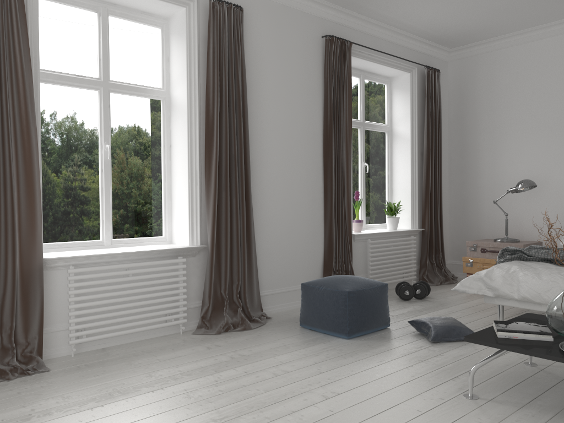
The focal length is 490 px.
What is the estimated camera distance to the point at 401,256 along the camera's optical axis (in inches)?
232

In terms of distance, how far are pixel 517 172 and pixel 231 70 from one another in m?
3.82

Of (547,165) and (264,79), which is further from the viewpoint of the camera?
(547,165)

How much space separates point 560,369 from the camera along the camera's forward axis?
9.66 ft

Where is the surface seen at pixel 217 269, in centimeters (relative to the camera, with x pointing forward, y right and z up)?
(402, -53, -47)

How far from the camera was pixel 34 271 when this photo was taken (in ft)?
10.0

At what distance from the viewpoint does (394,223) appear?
19.4ft

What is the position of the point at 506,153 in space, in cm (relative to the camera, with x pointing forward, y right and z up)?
(601, 276, 71)

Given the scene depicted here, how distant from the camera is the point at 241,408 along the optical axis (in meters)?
2.43

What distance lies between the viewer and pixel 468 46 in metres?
6.27

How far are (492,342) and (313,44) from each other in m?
3.45

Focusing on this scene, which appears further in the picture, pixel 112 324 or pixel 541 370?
pixel 112 324

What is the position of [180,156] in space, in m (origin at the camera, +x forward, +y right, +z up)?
(4.06, -0.84, 0.46)

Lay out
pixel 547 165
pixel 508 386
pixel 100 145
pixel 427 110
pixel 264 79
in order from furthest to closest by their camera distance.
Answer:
pixel 427 110 > pixel 547 165 > pixel 264 79 > pixel 100 145 > pixel 508 386

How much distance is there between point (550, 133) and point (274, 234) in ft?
11.6

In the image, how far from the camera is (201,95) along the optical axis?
4.03 metres

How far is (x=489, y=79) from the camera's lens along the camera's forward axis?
20.2 ft

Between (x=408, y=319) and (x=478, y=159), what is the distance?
297 cm

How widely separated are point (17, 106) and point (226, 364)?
6.79 ft

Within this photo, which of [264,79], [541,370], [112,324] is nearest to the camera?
[541,370]

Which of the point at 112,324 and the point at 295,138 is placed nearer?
the point at 112,324

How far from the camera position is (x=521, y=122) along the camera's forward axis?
231 inches

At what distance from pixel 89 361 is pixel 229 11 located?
2.91m
